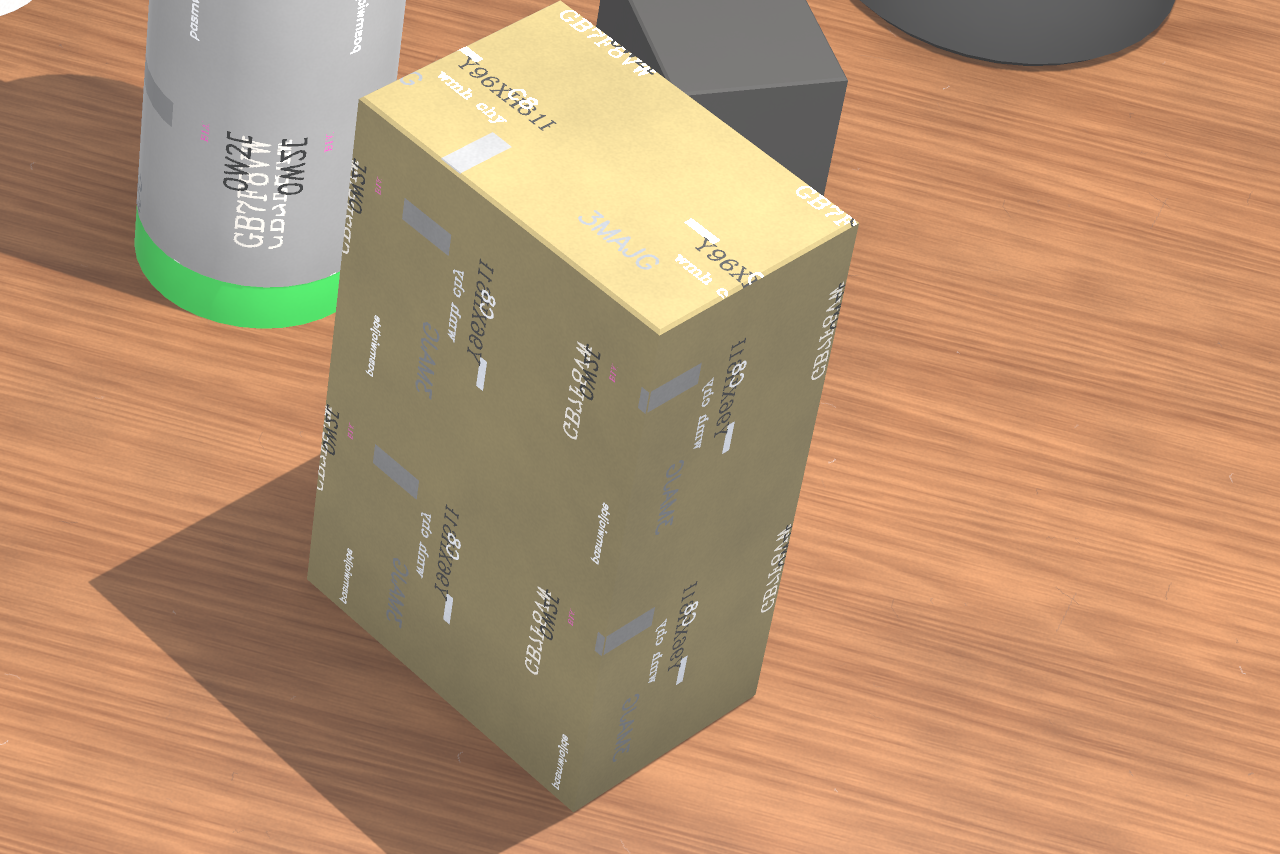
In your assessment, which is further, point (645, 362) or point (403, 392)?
point (403, 392)

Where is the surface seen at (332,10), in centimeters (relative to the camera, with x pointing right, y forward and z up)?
(-7.8, 104.0, 10.5)

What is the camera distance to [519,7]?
1.23 m

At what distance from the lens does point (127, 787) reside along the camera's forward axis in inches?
38.83

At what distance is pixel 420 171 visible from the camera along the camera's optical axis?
93.1cm

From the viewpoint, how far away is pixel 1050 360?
3.749ft

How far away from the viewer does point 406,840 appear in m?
0.99

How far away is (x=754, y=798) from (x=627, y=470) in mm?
124

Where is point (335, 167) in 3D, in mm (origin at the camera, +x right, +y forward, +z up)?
(-80, 1079, 68)

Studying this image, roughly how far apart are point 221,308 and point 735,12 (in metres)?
0.16

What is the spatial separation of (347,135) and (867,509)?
169 mm

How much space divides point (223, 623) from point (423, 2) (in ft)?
0.87

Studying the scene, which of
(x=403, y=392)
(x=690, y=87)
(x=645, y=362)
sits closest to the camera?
(x=645, y=362)

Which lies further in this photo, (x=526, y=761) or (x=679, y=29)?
(x=679, y=29)

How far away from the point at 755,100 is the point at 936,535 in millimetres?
127

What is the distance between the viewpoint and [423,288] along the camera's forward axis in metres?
0.95

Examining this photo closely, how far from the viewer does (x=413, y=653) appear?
102.1cm

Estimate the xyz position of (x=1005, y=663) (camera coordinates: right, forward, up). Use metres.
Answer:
(0.094, 1.055, -0.061)

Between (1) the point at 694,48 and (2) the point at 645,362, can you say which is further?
(1) the point at 694,48

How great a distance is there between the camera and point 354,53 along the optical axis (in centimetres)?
105.5

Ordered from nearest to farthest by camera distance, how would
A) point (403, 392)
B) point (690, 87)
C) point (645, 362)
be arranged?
point (645, 362), point (403, 392), point (690, 87)

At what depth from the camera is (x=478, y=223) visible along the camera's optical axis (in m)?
0.92

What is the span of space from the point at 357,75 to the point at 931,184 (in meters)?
0.20
